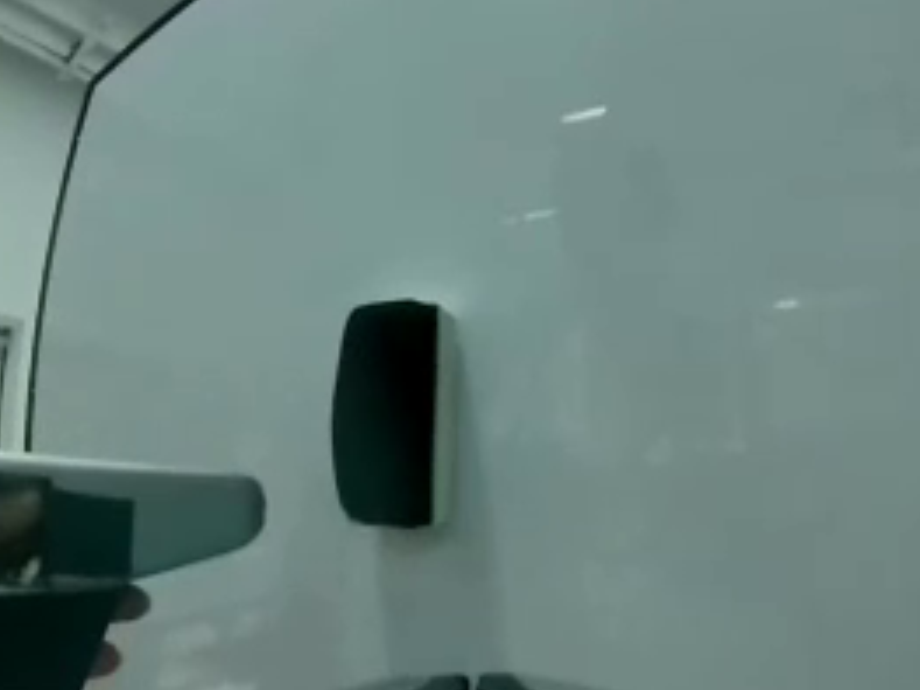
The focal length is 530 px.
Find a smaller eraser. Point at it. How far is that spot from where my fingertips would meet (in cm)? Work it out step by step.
Where the fingertips would meet: pixel (428, 664), depth ≈ 10.7 cm
Smaller eraser: pixel (386, 418), depth ≈ 24.8 cm
Forward = object depth − fingertip depth = 24.8 − 10.7 = 14.1 cm
Right of the fingertips ≈ -2.8 cm
Down from the fingertips ≈ -5.2 cm
Straight-line distance = √(forward² + right² + down²) = √(14.1² + (-2.8)² + (-5.2)²) = 15.3 cm
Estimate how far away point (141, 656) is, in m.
0.375
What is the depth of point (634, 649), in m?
0.213
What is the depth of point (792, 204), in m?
0.202
